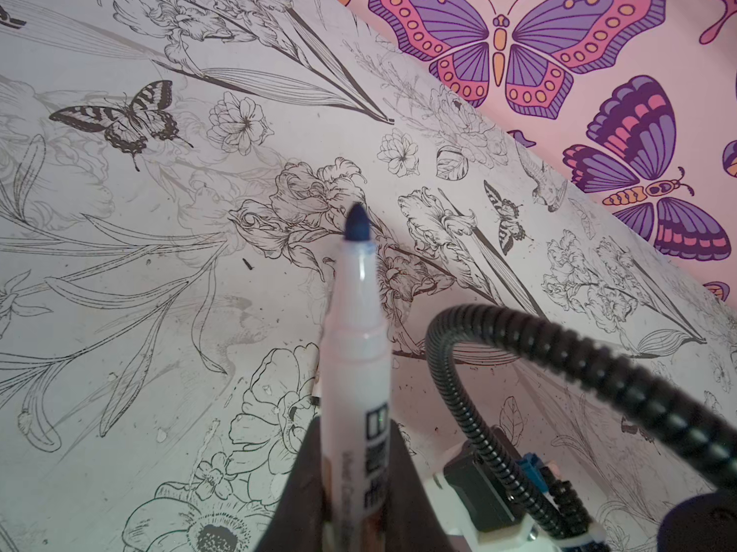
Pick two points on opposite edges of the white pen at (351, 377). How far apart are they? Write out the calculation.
Real size ≈ 1.3 cm
Endpoints: (320, 377), (390, 377)
Size in pixels = 390 - 320 = 70 px
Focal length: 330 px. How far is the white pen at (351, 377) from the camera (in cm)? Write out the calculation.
Depth = focal length * real size / size in pixels = 330 * 1.3 / 70 = 6.1 cm
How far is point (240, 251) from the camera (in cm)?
26.3
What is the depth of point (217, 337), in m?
0.23
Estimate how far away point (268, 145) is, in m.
0.31
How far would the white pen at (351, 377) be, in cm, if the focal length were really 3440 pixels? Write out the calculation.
Depth = focal length * real size / size in pixels = 3440 * 1.3 / 70 = 63.9 cm
